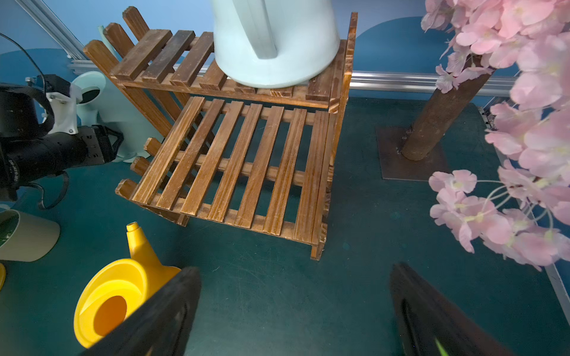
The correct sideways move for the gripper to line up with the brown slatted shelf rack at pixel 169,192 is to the left.
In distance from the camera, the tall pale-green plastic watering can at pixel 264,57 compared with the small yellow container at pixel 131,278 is closer.
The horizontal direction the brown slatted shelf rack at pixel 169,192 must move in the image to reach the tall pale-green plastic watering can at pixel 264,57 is right.
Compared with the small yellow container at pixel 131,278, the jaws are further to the right in the image.
